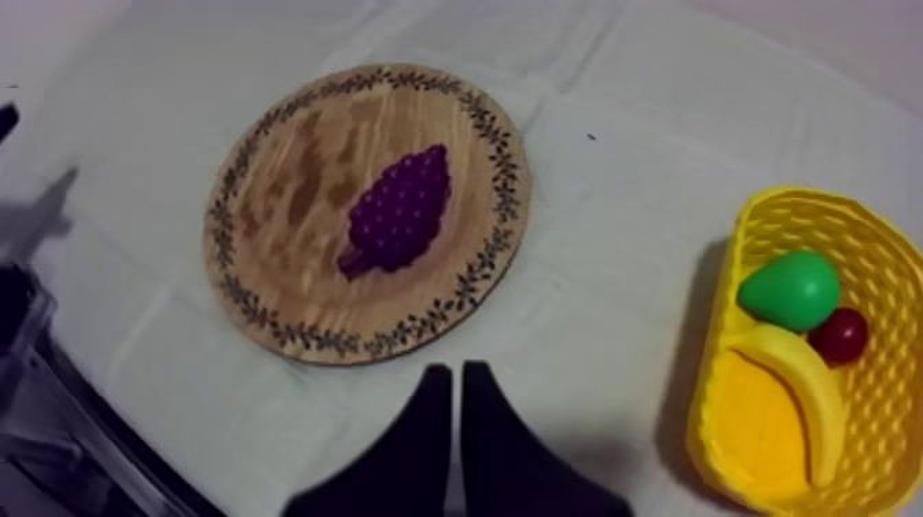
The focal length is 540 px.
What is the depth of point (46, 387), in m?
0.42
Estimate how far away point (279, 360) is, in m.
0.41
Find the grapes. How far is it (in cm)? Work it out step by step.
Position in the image: (400, 208)
Edge pixels: (346, 275), (447, 162)
Size in the image = sqrt((447 - 346)^2 + (275 - 162)^2) = 152 px
True size ≈ 12.3 cm
Distance = focal length * true size / size in the image = 540 * 12.3 / 152 = 43.7 cm
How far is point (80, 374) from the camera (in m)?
0.42
